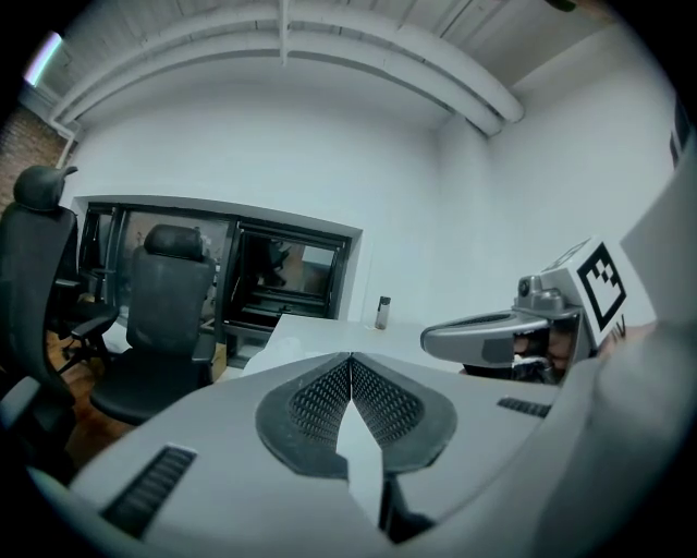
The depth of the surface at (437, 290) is 112.0 cm.
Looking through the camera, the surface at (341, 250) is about 131.2 cm away.
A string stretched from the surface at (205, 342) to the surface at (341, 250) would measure 106.9 cm.
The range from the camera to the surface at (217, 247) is 113.7 cm.
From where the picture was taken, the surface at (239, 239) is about 111.9 cm away.
